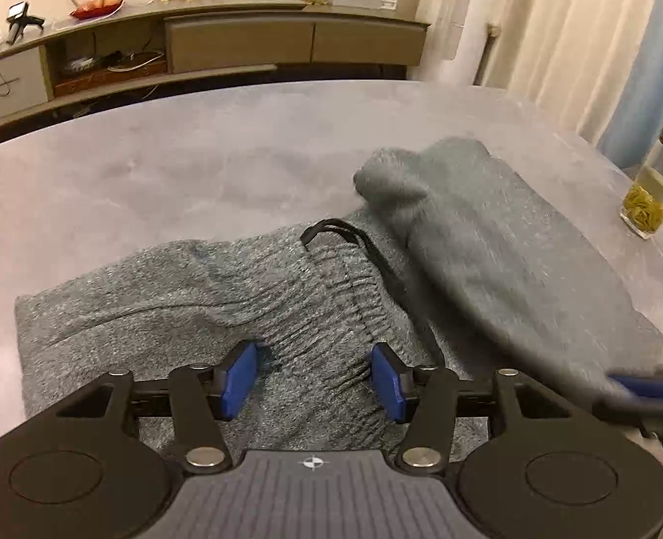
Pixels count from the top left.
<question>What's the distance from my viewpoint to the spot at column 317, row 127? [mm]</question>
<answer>Close to 381 mm.</answer>
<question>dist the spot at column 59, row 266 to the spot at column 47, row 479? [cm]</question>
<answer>My estimate is 22.0 cm.</answer>
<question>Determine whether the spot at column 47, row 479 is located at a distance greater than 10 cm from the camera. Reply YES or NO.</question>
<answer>NO</answer>
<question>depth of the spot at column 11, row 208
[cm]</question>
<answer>Close to 23.6 cm.</answer>
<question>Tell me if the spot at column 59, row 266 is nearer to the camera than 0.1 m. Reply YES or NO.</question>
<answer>NO</answer>
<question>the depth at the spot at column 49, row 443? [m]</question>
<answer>Roughly 0.052 m from the viewpoint.</answer>
